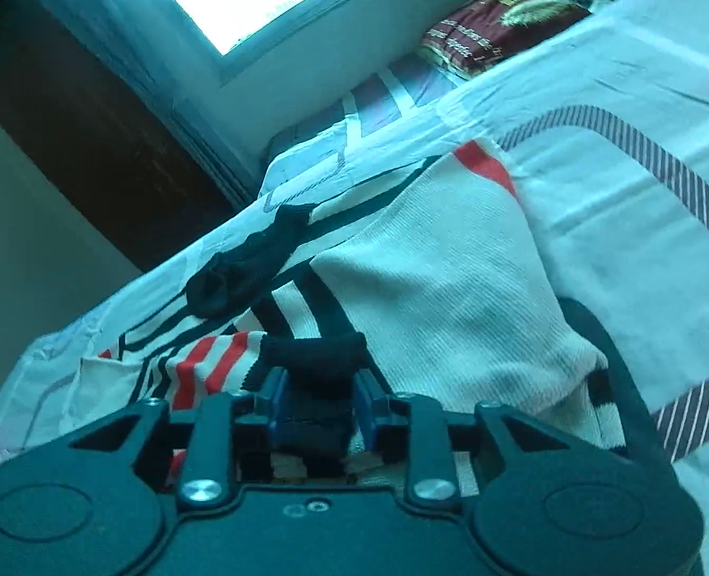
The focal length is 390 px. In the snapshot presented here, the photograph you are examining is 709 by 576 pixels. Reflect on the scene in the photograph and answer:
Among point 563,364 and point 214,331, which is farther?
point 214,331

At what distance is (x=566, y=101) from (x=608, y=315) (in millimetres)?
213

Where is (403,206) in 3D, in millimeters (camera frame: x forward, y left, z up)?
(277, -35, 58)

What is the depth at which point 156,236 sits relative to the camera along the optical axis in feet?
7.186

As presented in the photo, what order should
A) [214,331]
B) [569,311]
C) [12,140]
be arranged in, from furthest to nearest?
[12,140] > [214,331] > [569,311]

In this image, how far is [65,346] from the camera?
1.960ft

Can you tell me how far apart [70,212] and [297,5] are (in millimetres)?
1827

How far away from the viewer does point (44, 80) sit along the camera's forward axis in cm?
144.7

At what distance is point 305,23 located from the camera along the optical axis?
1.503m

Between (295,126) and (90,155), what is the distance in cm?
122.0

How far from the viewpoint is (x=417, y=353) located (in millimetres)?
194

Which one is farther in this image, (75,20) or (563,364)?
(75,20)

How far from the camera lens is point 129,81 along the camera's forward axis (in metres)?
1.448

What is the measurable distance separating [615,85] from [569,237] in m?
0.182

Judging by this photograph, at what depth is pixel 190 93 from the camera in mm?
1644

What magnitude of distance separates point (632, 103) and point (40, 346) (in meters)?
1.098

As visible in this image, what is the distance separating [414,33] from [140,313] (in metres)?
1.713

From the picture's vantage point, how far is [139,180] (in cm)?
193.9

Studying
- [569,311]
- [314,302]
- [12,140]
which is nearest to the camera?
[569,311]

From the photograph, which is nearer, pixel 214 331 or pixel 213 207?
pixel 214 331

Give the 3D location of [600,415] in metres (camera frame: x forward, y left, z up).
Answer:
(0.132, -0.101, -0.051)

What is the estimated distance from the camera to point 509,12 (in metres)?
0.989

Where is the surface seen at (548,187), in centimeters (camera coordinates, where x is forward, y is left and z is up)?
(23.1, -12.8, 6.5)
